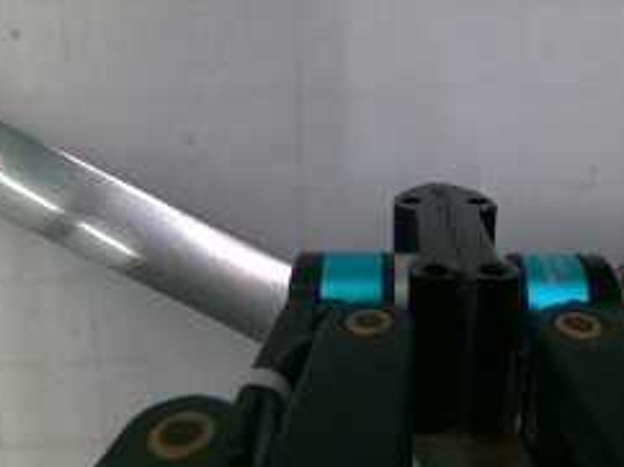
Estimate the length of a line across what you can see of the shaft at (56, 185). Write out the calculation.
True size: about 1.6 cm
Edge pixels: (34, 231), (70, 157)
Size in the image = sqrt((70 - 34)^2 + (231 - 157)^2) = 82 px
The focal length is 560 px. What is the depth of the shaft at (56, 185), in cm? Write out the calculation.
Depth = focal length * true size / size in the image = 560 * 1.6 / 82 = 10.9 cm
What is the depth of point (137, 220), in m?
0.107
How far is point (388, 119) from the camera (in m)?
0.120
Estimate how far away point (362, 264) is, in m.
0.072
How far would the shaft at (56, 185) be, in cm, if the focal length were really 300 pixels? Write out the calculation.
Depth = focal length * true size / size in the image = 300 * 1.6 / 82 = 5.9 cm
